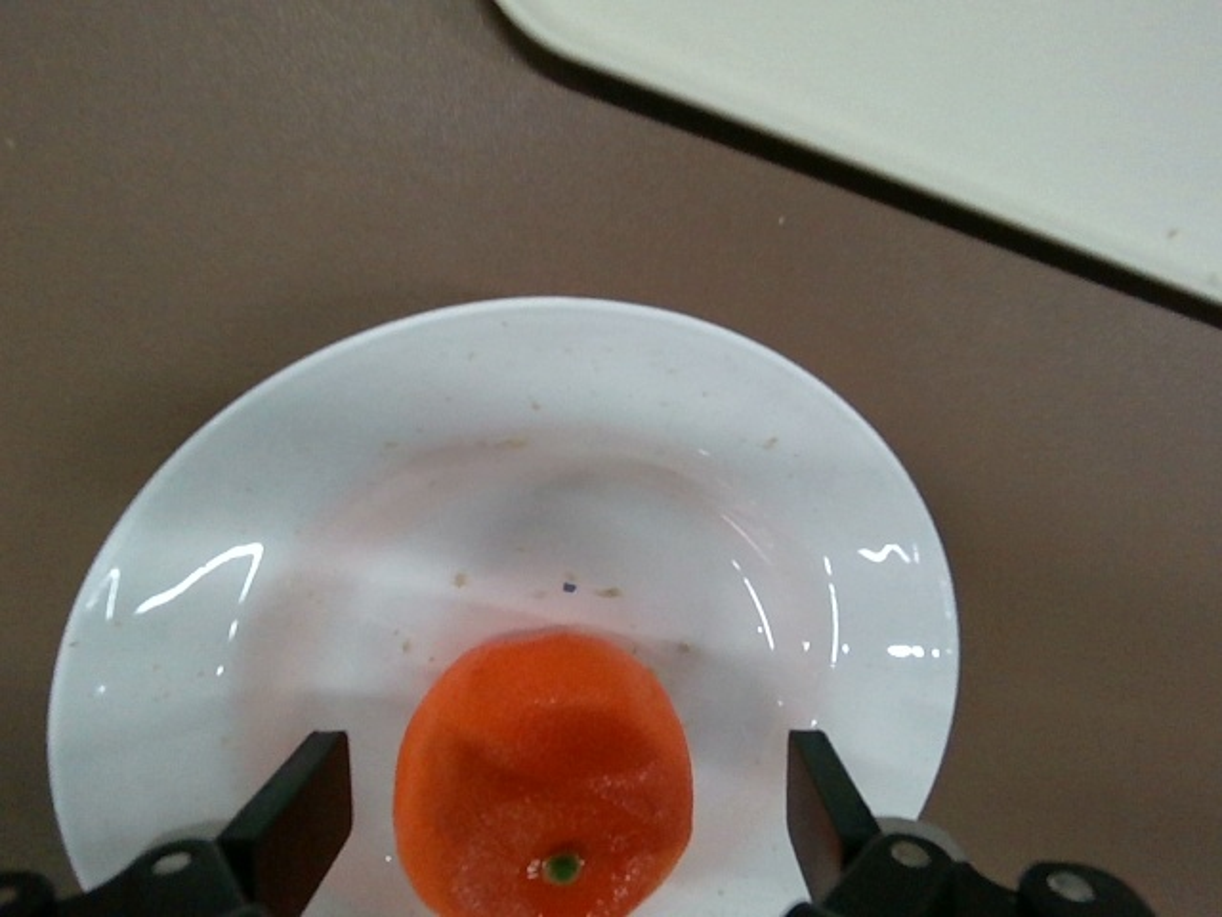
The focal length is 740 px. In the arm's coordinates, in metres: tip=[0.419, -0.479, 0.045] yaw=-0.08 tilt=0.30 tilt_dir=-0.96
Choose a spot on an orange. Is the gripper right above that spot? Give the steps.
Orange: at (545, 774)
Going straight down, the gripper lands at: (570, 746)
Error right in the picture ≈ -0.007 m
Error up in the picture ≈ 0.000 m
Picture right, in the arm's axes = (cos(yaw), sin(yaw)) = (cos(-0.08), sin(-0.08)) = (0.997, -0.080)
Picture up, in the arm's axes = (-sin(yaw), cos(yaw)) = (0.080, 0.997)
Move = error right · picture right + error up · picture up = -0.007 · (0.997, -0.080) + 0.000 · (0.080, 0.997) = (-0.007, 0.001) m
New position = tip + move = (0.419, -0.479) + (-0.007, 0.001) = (0.412, -0.478) m
Length of the move = √((-0.007)² + 0.001²) = 0.007 m
Lined up (within 0.02 m)? 0.007 < 0.02, so yes
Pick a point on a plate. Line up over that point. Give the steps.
Plate: at (382, 497)
Going straight down, the gripper lands at: (570, 746)
Error right in the picture ≈ -0.039 m
Error up in the picture ≈ 0.049 m
Picture right, in the arm's axes = (cos(yaw), sin(yaw)) = (cos(-0.08), sin(-0.08)) = (0.997, -0.080)
Picture up, in the arm's axes = (-sin(yaw), cos(yaw)) = (0.080, 0.997)
Move = error right · picture right + error up · picture up = -0.039 · (0.997, -0.080) + 0.049 · (0.080, 0.997) = (-0.035, 0.052) m
New position = tip + move = (0.419, -0.479) + (-0.035, 0.052) = (0.384, -0.427) m
Length of the move = √((-0.035)² + 0.052²) = 0.063 m
Already lined up (within 0.02 m)? 0.063 ≥ 0.02, so no
